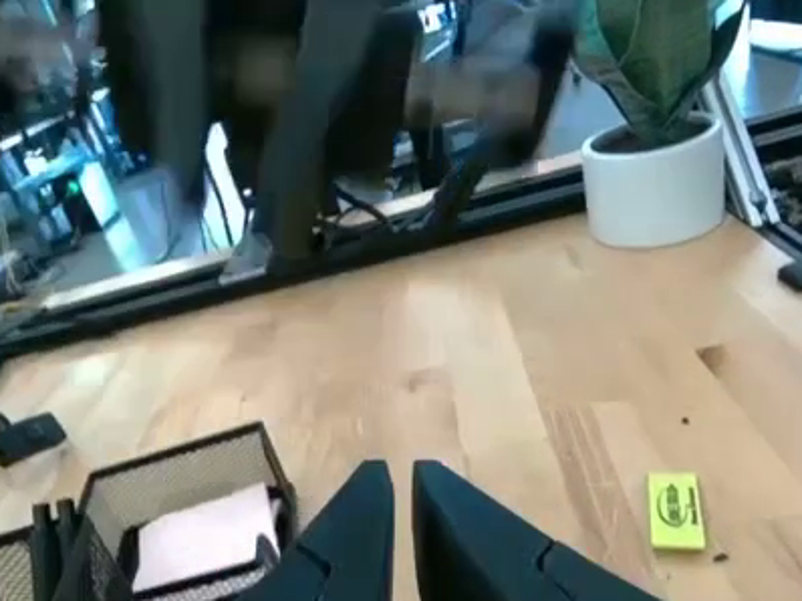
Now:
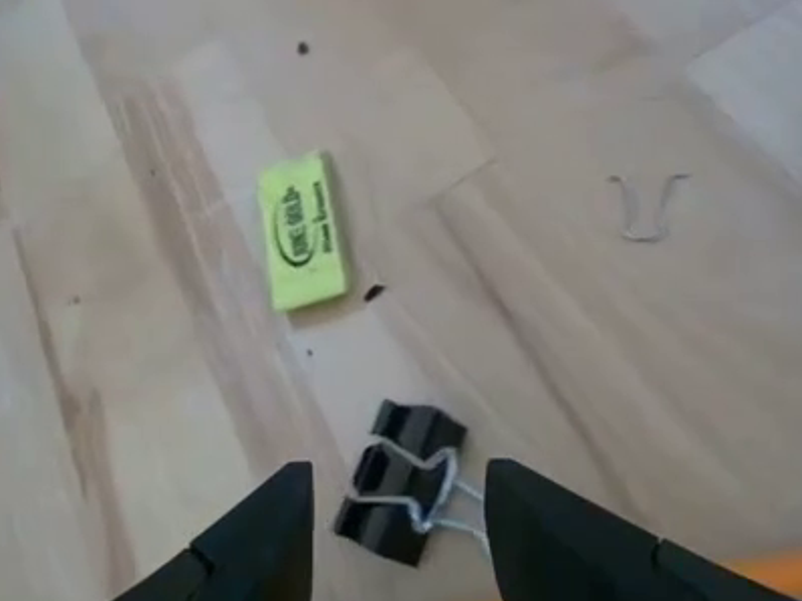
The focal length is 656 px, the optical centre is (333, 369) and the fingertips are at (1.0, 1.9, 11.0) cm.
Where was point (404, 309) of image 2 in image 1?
[741, 574]
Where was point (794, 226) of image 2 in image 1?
out of view
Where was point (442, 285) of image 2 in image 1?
[772, 568]
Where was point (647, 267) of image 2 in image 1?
out of view
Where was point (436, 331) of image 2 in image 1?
[764, 591]
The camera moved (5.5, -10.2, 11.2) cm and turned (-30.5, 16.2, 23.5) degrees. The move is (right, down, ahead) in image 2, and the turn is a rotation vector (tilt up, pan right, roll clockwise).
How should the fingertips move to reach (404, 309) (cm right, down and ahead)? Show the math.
Match in image 1: (741, 574)
Lens distortion: small
Without the rotation = (741, 574) rotated by (30.5, -16.2, -23.5) degrees = (501, 90)
Shift in y = 90 - 309 = -219 px
Pixels from centre = 90 - 369 = -279 px
Depth = (focal length × move down - pixels from centre × move ahead) / shift = (656 × (-10.2) - (-279) × 11.2) / (-219) = (-6691.2 - (-3124.8)) / (-219) = -3566.4 / (-219) = 16.3 cm
Right of the camera = (x - centre x) × depth / focal length = (404 - 333) × 16.3 / 656 = 1.8 cm
Down from the camera = (y - centre y) × depth / focal length = (309 - 369) × 16.3 / 656 = -1.5 cm
Offset = (right, down, depth) - fingertips = (1.8, -1.5, 16.3) - (1.0, 1.9, 11.0) = (0.8, -3.4, 5.3) cm
Would closing now pinch that exact spot? no
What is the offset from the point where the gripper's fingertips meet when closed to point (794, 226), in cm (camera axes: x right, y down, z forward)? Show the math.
Match in image 1: out of view, so can't triangulate
Depth ≈ 13.7 cm
Right of the camera ≈ 9.8 cm
Down from the camera ≈ -3.0 cm
Offset = (right, down, depth) - fingertips = (9.8, -3.0, 13.7) - (1.0, 1.9, 11.0) = (8.8, -4.9, 2.7) cm
Would closing now pinch that exact spot? no
